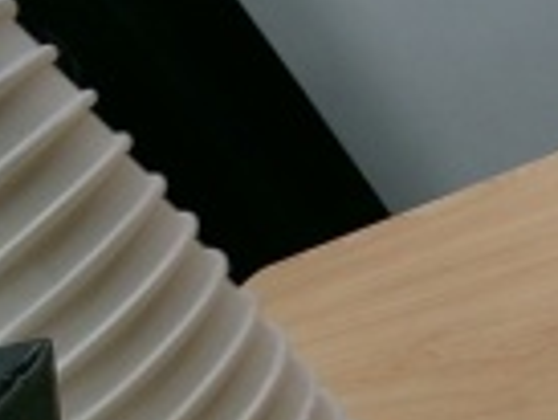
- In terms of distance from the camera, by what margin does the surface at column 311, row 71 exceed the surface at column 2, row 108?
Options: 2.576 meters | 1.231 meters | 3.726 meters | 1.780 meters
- 1.780 meters
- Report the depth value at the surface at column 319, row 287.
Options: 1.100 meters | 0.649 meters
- 0.649 meters
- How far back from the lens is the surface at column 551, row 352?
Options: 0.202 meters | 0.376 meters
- 0.376 meters
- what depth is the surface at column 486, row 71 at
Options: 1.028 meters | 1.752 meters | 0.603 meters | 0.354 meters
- 1.752 meters
